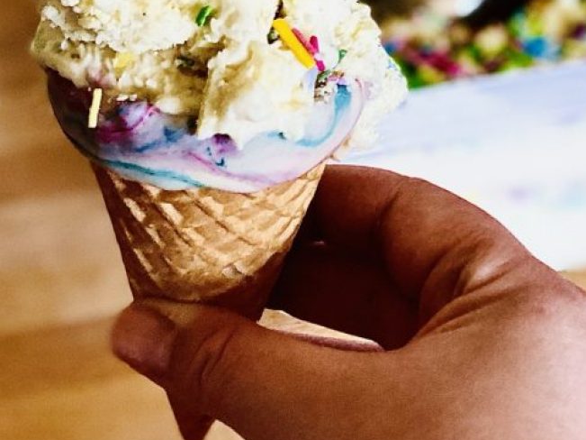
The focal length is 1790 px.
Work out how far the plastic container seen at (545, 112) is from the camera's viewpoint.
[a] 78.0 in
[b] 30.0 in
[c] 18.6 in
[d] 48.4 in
c
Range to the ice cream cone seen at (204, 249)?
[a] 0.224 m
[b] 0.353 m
b
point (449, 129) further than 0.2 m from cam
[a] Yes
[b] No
a
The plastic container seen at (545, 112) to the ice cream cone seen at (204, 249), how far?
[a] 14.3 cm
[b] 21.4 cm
a
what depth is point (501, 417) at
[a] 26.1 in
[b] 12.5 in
b
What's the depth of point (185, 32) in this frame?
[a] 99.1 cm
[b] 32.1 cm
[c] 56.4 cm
b
